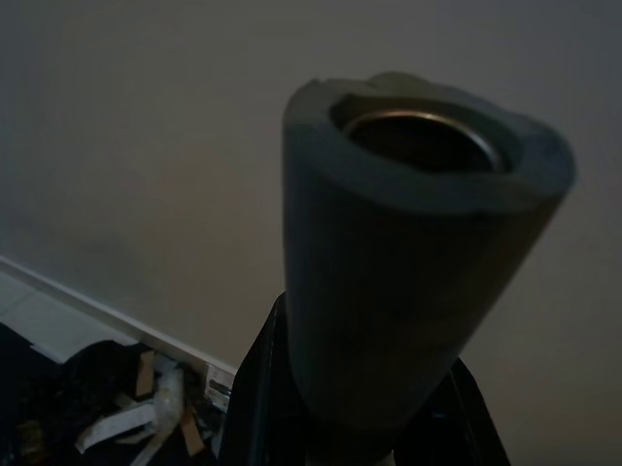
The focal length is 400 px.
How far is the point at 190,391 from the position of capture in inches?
26.11

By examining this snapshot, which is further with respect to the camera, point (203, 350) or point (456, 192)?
point (203, 350)

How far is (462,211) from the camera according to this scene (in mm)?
80

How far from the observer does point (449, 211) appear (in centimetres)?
7.5

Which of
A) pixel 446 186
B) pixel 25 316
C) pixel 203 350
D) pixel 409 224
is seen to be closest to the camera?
pixel 409 224

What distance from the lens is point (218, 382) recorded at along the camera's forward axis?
0.651 m

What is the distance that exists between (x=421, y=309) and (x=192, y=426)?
0.671 metres

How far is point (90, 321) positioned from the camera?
2.559 ft

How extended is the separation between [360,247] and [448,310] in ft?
0.093

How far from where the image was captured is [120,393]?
2.202ft

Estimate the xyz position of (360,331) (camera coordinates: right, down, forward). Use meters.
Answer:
(0.007, 0.016, 0.063)

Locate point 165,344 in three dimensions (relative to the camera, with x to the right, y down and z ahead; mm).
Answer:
(-259, 197, 689)

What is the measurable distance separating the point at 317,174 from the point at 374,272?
0.027 meters

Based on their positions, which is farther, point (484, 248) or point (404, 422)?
point (484, 248)

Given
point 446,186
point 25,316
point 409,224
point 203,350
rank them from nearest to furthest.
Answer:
point 409,224
point 446,186
point 203,350
point 25,316

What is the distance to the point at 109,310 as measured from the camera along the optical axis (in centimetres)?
73.5

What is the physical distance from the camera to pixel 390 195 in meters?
0.071

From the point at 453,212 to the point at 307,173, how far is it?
0.096ft

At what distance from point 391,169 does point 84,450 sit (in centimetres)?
74.5

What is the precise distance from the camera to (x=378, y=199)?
2.58 inches

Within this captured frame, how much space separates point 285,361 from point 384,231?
0.101 ft

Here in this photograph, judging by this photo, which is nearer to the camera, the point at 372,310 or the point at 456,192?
the point at 372,310

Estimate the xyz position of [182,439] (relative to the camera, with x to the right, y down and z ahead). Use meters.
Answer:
(-0.209, 0.331, 0.625)
